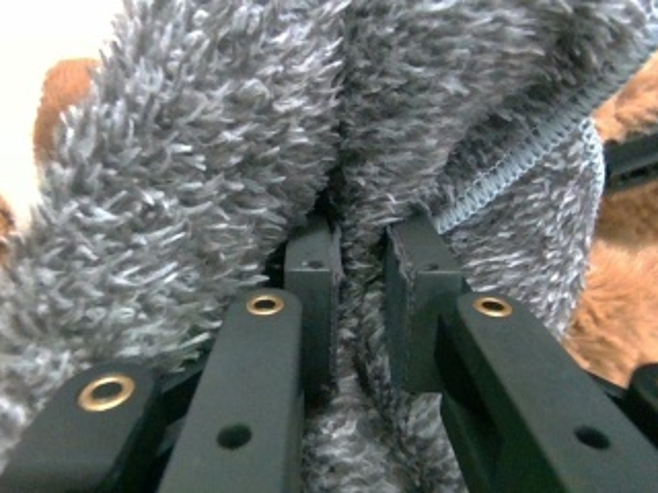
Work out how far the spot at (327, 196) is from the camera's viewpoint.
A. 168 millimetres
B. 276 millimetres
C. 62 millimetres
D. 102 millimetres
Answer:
D.
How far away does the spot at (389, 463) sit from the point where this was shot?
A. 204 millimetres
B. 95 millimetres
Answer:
B.
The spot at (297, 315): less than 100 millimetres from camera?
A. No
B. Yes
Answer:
B.
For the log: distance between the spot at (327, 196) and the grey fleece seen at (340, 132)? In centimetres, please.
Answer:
1.6 centimetres.
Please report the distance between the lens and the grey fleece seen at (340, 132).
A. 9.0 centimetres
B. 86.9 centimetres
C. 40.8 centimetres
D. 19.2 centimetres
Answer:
A.
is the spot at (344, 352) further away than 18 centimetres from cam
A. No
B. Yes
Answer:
A.
